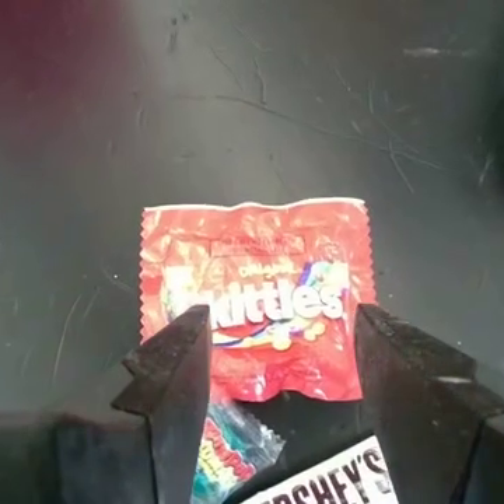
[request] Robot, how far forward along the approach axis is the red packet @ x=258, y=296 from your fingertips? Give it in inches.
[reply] 1.8 in
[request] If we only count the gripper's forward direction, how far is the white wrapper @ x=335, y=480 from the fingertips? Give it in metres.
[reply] 0.022 m
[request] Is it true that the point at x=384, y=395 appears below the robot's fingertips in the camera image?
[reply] Yes
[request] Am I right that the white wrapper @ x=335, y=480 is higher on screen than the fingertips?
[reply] No
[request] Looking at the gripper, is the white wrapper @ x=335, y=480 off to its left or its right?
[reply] Right
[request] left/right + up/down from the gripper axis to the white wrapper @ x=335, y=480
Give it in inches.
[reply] 0.8 in right, 2.9 in down
